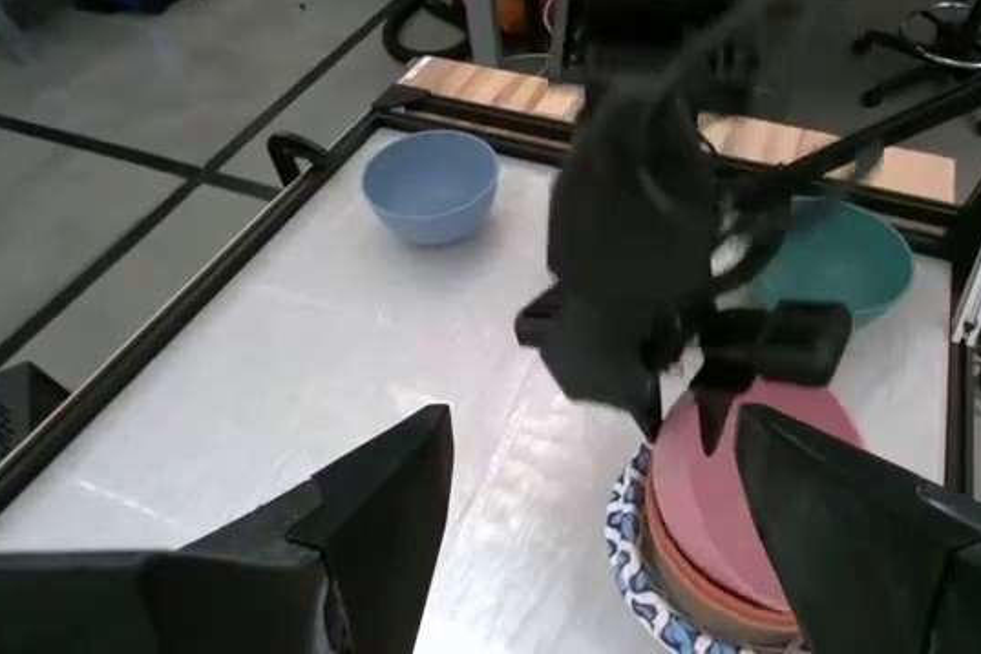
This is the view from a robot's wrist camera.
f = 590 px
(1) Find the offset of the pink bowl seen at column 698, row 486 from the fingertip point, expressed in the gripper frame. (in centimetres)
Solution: right 8.8 cm, down 16.1 cm and forward 21.5 cm
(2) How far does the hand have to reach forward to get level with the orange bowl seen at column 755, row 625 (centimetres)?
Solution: 16.1 cm
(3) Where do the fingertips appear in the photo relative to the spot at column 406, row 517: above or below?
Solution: above
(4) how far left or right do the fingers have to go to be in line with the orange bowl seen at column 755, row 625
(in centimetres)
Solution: right 11.2 cm
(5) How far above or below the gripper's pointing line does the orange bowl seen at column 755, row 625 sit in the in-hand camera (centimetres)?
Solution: down 21.7 cm
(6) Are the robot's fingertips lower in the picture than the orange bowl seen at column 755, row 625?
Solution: no
